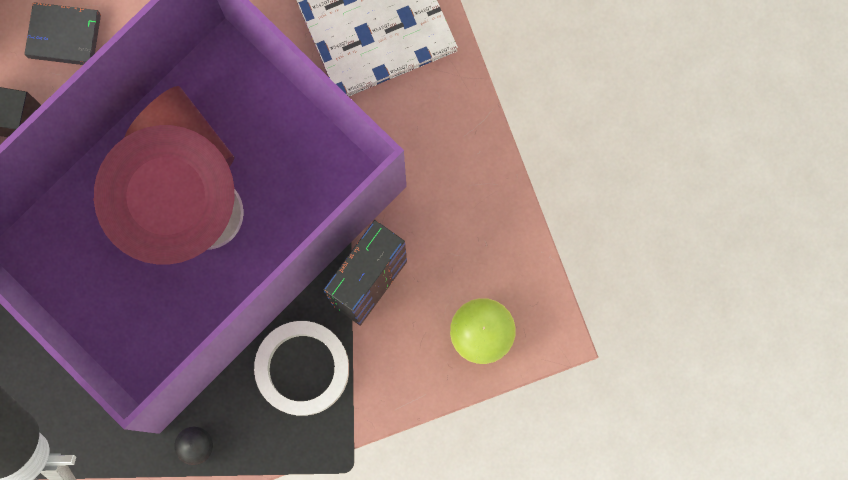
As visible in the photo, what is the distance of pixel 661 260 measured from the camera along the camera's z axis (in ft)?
8.61

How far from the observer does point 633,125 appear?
104.55 inches

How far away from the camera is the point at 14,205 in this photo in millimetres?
1840

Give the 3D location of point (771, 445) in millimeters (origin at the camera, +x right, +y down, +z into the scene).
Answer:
(550, 325, 2584)

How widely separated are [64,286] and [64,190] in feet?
0.37

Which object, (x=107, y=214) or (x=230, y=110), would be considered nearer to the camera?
(x=107, y=214)

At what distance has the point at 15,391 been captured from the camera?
1.86 meters

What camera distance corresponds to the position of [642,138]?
265.3cm

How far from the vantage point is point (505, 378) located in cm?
186.5

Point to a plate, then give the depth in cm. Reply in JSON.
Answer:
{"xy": [164, 194], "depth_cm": 179.6}

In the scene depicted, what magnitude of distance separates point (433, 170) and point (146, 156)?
13.10 inches

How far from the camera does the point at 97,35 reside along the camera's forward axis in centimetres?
192.0

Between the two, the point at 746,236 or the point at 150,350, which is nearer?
the point at 150,350

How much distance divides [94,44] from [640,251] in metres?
1.05

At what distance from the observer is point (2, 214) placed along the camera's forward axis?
183.2 centimetres

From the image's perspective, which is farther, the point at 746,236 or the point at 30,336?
the point at 746,236

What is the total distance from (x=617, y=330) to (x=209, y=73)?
37.70 inches

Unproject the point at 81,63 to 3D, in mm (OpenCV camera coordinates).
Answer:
(-401, -206, 1908)
